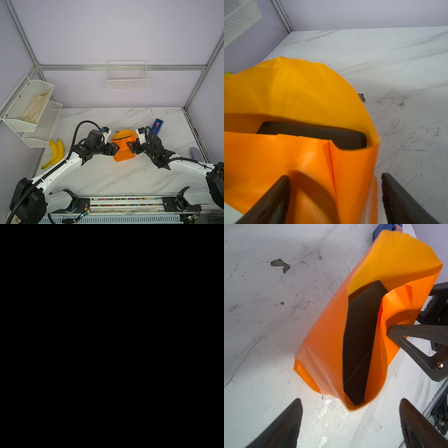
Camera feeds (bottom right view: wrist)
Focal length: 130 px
**Question:** Of point (x=277, y=266) and point (x=389, y=342), which lies nearer to the camera? Answer in a sentence.
**Answer:** The closer one is point (x=389, y=342).

**Question:** How much more distant from the viewpoint is point (x=332, y=257) than point (x=295, y=322)? Measure in cm. Answer in a sentence.
**Answer:** Depth difference is 6.1 cm.

**Question:** Depth to point (x=273, y=239), please. Measure in cm. Tell me briefly.
**Answer:** Approximately 26.1 cm.

**Question:** Estimate the camera's range to point (x=409, y=331). Measure in cm. Answer in a sentence.
**Answer:** It's about 12.1 cm away.

**Question:** If you measured straight from point (x=389, y=342) to point (x=404, y=303) with a ruler, what would you get? Measure in cm. Tell me briefly.
**Answer:** Approximately 4.7 cm.

**Question:** How far apart are point (x=295, y=322) and point (x=332, y=257) in real space, point to point? Measure in cm. Tell me briefly.
**Answer:** 17.9 cm

**Question:** the depth at point (x=404, y=303)? Measure in cm. Answer in a sentence.
**Answer:** It's 13.9 cm away.

**Question:** Point (x=273, y=239) to point (x=409, y=331), how far? Measure in cm. Tell me briefly.
**Answer:** Best guess: 29.3 cm.

